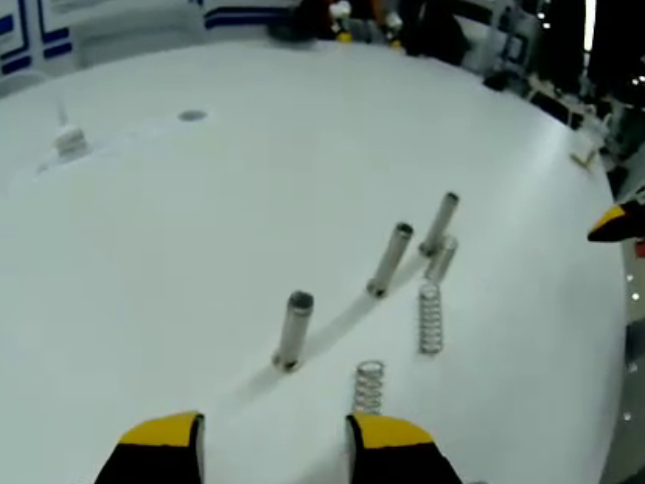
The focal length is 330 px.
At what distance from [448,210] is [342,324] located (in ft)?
0.386

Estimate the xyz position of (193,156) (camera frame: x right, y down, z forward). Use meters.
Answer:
(-0.133, -0.092, 0.322)

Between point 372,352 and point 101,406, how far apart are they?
159 mm

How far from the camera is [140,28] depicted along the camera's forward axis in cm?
70.0

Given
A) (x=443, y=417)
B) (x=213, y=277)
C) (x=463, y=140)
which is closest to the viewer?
(x=443, y=417)

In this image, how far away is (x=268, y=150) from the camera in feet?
1.165

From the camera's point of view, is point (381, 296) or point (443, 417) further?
point (381, 296)

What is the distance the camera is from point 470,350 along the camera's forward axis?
0.204 metres

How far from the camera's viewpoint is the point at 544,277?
28.3 centimetres

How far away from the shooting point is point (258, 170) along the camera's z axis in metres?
0.319

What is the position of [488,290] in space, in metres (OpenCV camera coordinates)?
(0.142, 0.038, 0.252)

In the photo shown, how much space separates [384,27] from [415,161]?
1.452 metres

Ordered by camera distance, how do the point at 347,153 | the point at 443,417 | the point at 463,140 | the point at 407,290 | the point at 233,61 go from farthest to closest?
the point at 233,61 → the point at 463,140 → the point at 347,153 → the point at 407,290 → the point at 443,417

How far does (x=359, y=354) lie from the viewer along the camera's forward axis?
0.621ft

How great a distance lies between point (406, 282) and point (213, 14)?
2.315m

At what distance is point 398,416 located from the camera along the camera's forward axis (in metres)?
0.163

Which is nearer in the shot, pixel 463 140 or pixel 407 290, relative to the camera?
pixel 407 290

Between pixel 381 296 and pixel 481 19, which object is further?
pixel 481 19

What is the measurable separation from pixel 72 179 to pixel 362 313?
1.011 ft

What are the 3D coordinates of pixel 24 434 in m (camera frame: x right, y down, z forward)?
(-0.157, 0.104, 0.099)

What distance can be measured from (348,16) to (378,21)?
0.240 m

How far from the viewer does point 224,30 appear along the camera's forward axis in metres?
1.909

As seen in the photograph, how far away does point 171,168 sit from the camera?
11.77 inches
